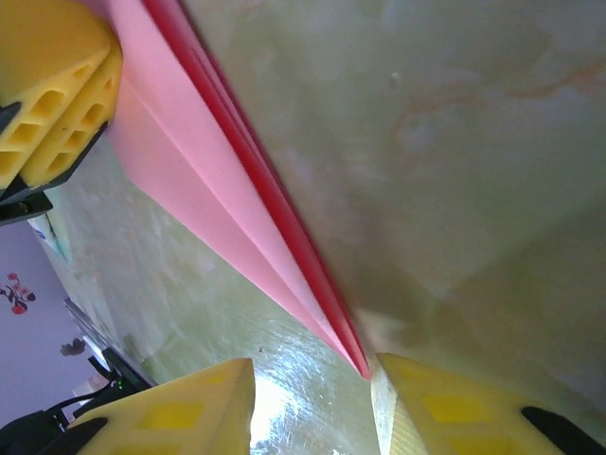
Projected onto the approach axis, the distance from the fingertips to the paper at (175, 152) comes to 2 inches.
The sideways correction needed to align the end effector with the paper is 2 inches left.
